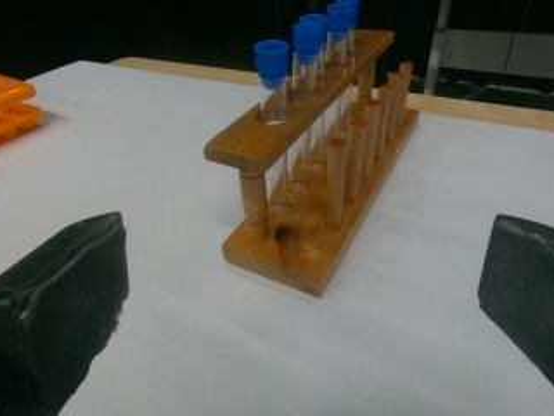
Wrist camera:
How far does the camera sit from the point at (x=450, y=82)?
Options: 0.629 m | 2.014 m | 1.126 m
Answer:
2.014 m
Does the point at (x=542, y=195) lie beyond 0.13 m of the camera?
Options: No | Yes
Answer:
Yes
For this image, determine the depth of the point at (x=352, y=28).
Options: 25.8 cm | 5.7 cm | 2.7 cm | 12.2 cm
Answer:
25.8 cm
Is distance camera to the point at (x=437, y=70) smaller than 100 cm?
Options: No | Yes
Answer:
No
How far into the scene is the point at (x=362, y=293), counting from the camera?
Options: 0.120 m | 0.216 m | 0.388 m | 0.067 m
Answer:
0.216 m
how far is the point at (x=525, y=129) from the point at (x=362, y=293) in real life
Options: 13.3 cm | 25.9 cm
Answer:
25.9 cm
